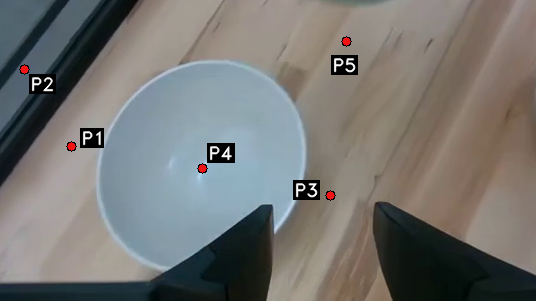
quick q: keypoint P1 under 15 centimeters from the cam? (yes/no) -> No.
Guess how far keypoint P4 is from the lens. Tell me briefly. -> Keypoint P4 lies at roughly 29.1 centimeters from the camera.
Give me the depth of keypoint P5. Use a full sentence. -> The estimated depth of keypoint P5 from the camera is 31.1 centimeters.
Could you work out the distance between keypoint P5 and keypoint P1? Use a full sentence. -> distance from keypoint P5 to keypoint P1 is roughly 29.3 centimeters
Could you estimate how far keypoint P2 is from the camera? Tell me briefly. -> The scene depth at keypoint P2 is 37.7 centimeters.
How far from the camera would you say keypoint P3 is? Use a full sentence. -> The distance between the lens and keypoint P3 is 27.0 centimeters.
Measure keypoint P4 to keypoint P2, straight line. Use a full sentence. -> The direct distance between keypoint P4 and keypoint P2 works out to 24.8 centimeters.
